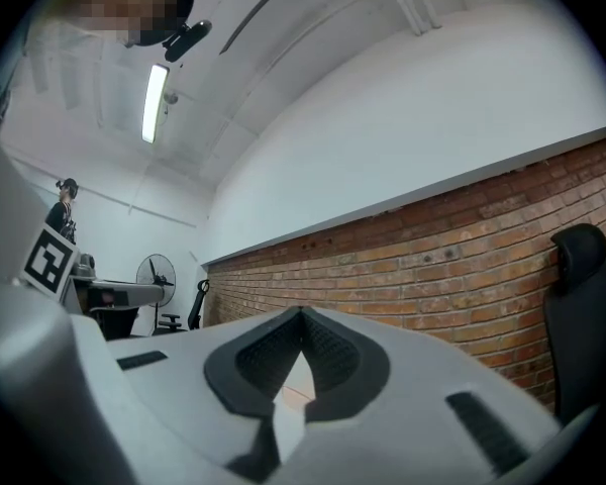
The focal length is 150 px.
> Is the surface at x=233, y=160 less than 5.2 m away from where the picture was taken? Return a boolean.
true
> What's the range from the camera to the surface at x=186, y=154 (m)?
roughly 2.029 m
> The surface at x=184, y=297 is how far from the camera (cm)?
roughly 210.8 cm
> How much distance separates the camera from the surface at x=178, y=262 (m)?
roughly 2.180 m
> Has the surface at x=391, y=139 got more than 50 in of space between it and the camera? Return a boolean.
false
